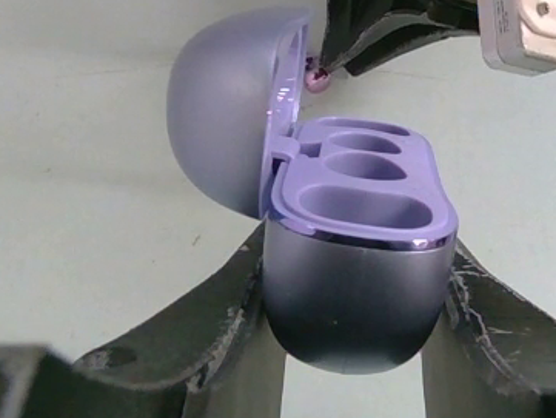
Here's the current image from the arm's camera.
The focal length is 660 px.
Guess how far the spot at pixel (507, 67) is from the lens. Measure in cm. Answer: 28.6cm
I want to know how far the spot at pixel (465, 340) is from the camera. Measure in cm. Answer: 8.7cm
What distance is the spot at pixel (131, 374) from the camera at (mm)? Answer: 72mm
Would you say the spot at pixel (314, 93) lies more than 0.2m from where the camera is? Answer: yes
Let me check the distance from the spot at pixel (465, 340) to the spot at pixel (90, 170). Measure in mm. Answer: 383mm
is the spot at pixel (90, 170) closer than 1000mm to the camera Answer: yes
